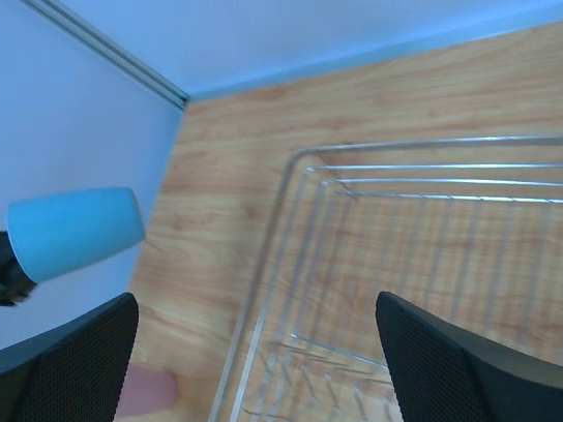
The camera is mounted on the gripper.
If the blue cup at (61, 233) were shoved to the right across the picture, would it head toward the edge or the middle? The middle
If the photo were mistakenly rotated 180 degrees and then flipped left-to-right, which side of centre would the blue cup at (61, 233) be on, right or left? Left
